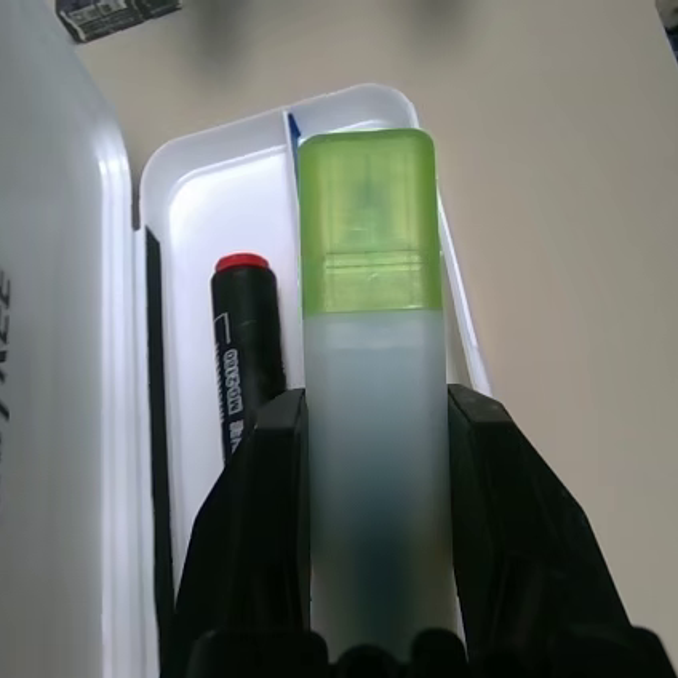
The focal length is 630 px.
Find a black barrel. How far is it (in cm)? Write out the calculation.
Position in the image: (247, 312)
Edge pixels: (217, 357), (279, 353)
Size in the image = √((279 − 217)² + (357 − 353)²) = 62 px
True size ≈ 1.6 cm
Distance = focal length × true size ÷ size in the image = 630 × 1.6 ÷ 62 = 16.3 cm
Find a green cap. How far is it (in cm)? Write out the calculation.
Position in the image: (366, 184)
Edge pixels: (364, 133), (372, 308)
Size in the image = √((372 − 364)² + (308 − 133)²) = 175 px
True size ≈ 3.2 cm
Distance = focal length × true size ÷ size in the image = 630 × 3.2 ÷ 175 = 11.5 cm
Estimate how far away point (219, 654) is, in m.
0.06
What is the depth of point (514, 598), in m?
0.08
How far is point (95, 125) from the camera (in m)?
0.18
